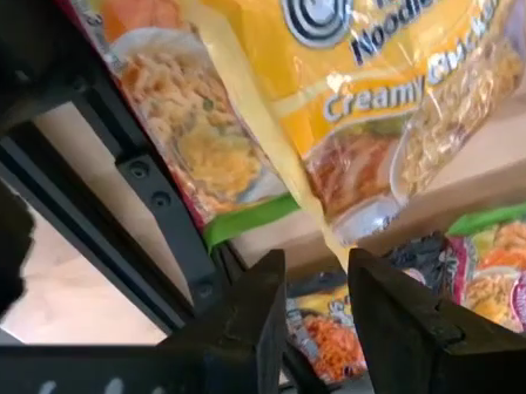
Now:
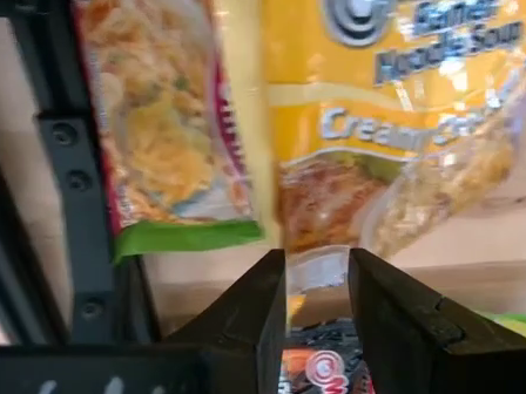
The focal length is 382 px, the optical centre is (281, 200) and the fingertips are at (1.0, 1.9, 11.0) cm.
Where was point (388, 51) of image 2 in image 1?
[360, 32]
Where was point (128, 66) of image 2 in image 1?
[166, 107]
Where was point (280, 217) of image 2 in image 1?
[316, 194]
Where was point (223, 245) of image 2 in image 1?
[288, 211]
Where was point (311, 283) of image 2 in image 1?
[359, 233]
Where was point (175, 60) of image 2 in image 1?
[198, 90]
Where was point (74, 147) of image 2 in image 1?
[149, 176]
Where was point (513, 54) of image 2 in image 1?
out of view
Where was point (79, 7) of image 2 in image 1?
[117, 77]
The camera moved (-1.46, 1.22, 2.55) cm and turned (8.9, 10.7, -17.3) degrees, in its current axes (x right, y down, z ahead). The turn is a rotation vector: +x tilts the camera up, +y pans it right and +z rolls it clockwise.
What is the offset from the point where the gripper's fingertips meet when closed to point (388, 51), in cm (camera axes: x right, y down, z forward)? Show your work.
In image 1: (360, 32)
Lens distortion: small
Without the rotation = (360, 32) rotated by (-8.9, -10.7, 17.3) degrees = (320, 120)
Parallax in y = 120 - 51 = 69 px
Pixels from centre = 120 - 200 = -80 px
Depth = (focal length * move down - pixels from centre * move ahead) / parallax = (382 * 1.22 - (-80) * 2.55) / 69 = (466.04 - (-204)) / 69 = 670.04 / 69 = 9.7 cm
Right of the camera = (x - centre x) * depth / focal length = (388 - 281) * 9.7 / 382 = 2.7 cm
Down from the camera = (y - centre y) * depth / focal length = (51 - 200) * 9.7 / 382 = -3.8 cm
From the fingertips = (right, down, depth) - fingertips = (2.7, -3.8, 9.7) - (1.0, 1.9, 11.0) = (1.7, -5.7, -1.3) cm
Between the fingers? no
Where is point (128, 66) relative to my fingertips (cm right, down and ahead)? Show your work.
In image 1: (166, 107)
Lens distortion: small
Without the rotation = (166, 107) rotated by (-8.9, -10.7, 17.3) degrees = (115, 121)
Parallax in y = 121 - 66 = 55 px
Pixels from centre = 121 - 200 = -79 px
Depth = (focal length * move down - pixels from centre * move ahead) / parallax = (382 * 1.22 - (-79) * 2.55) / 55 = (466.04 - (-201.45)) / 55 = 667.49 / 55 = 12.1 cm
Right of the camera = (x - centre x) * depth / focal length = (128 - 281) * 12.1 / 382 = -4.8 cm
Down from the camera = (y - centre y) * depth / focal length = (66 - 200) * 12.1 / 382 = -4.2 cm
From the fingertips = (right, down, depth) - fingertips = (-4.8, -4.2, 12.1) - (1.0, 1.9, 11.0) = (-5.8, -6.1, 1.1) cm
Between the fingers? no
